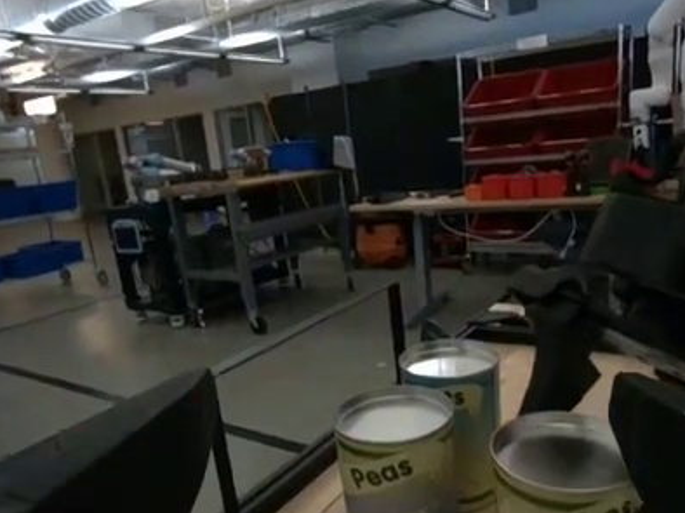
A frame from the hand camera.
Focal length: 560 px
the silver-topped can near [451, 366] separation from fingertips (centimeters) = 27.8
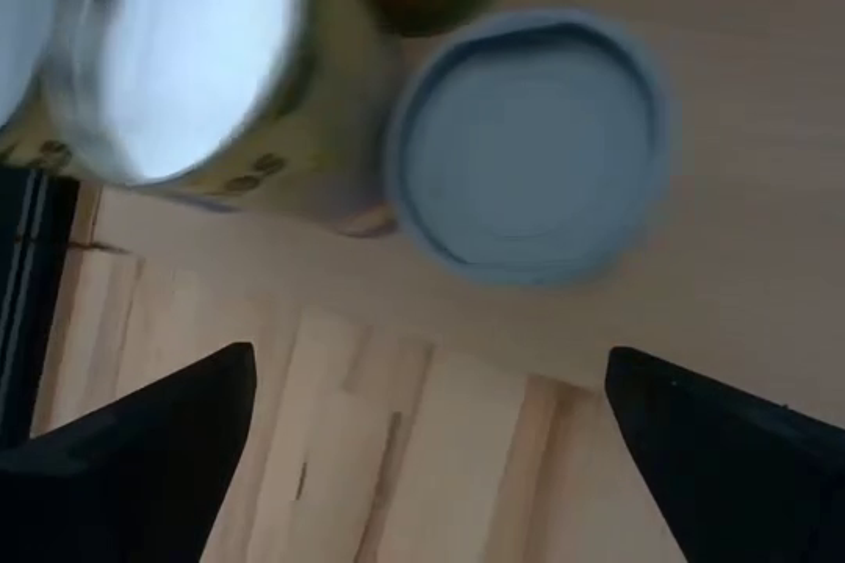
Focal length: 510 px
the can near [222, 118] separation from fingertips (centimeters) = 6.8
